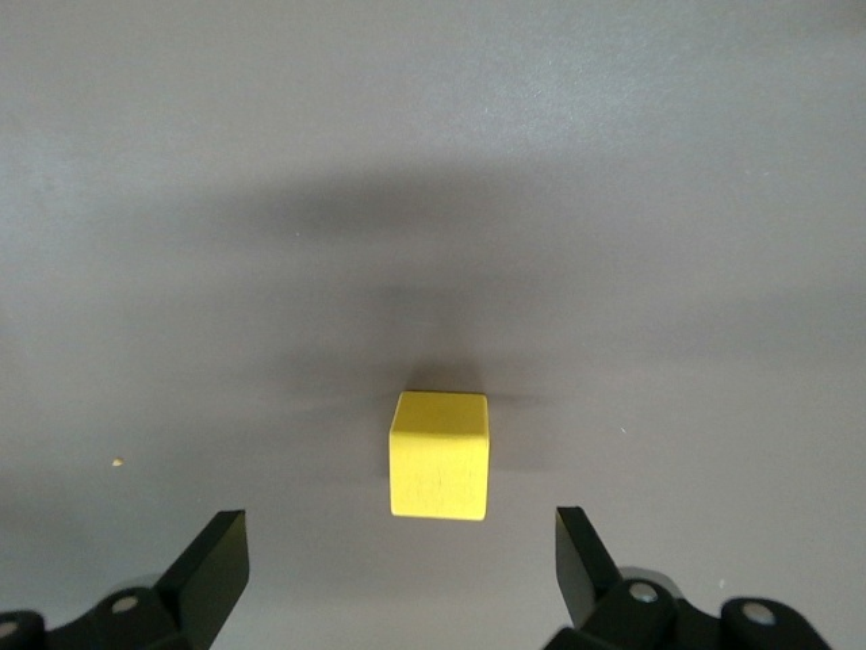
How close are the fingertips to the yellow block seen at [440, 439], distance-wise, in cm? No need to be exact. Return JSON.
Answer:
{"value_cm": 9}
